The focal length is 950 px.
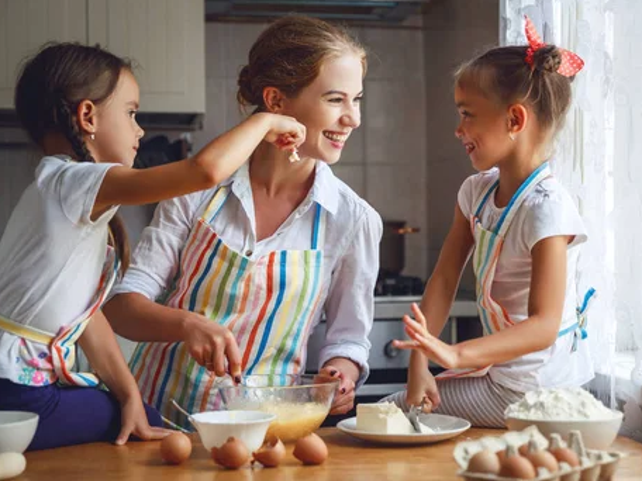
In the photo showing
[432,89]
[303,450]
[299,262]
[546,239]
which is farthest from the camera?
[432,89]

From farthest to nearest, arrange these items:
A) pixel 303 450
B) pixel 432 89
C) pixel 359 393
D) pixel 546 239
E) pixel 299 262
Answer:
pixel 432 89, pixel 359 393, pixel 299 262, pixel 546 239, pixel 303 450

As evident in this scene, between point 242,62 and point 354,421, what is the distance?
6.75 ft

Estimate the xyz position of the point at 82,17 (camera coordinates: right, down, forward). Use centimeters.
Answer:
(-74, -69, 296)

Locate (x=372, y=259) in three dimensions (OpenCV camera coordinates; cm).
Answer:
(10, 4, 191)

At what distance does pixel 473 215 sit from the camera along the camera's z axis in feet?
5.74

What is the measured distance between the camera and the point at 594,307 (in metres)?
1.87

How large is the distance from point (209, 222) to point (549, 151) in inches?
25.7

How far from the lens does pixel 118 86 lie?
1749 millimetres

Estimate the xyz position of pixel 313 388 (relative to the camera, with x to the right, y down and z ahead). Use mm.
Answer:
(-12, 226, 1445)

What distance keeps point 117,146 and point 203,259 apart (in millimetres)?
261

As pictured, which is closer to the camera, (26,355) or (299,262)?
(26,355)

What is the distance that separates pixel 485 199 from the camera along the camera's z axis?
1.74 metres

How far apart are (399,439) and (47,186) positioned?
662mm

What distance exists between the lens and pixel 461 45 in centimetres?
302

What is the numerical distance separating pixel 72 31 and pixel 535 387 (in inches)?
77.6

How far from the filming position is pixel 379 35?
3.44 m

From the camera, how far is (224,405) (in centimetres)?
146

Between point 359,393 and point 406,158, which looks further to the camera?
point 406,158

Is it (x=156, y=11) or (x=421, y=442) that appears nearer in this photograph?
(x=421, y=442)

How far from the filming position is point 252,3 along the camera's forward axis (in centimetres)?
304

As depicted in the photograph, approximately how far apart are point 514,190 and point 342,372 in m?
0.47

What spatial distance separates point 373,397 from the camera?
9.12ft
